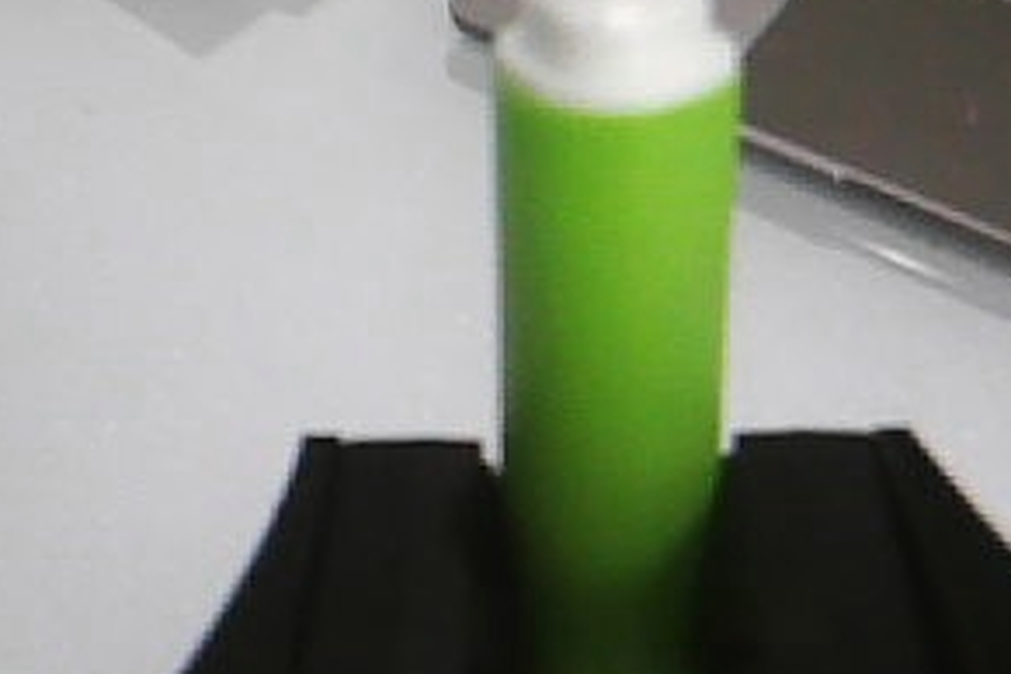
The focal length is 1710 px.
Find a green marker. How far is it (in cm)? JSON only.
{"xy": [616, 64], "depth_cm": 9.4}
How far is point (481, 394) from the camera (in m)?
0.401
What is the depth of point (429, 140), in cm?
46.2
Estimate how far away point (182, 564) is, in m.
0.367
